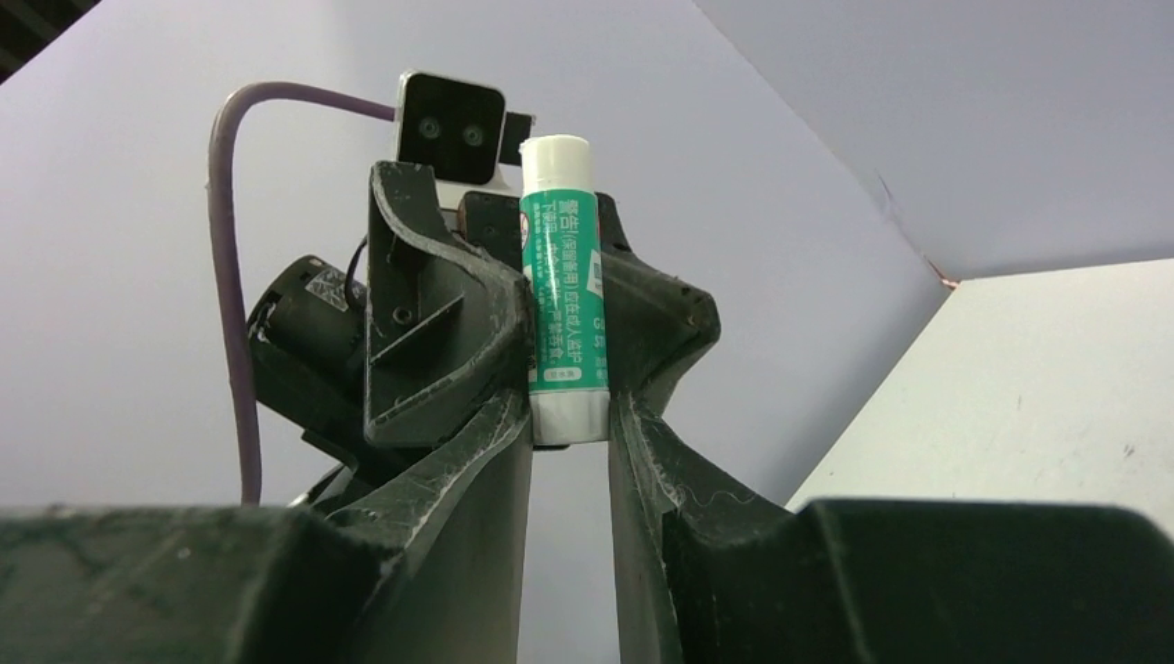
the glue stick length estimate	74 mm.
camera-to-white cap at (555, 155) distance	146 mm.
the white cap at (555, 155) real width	17 mm.
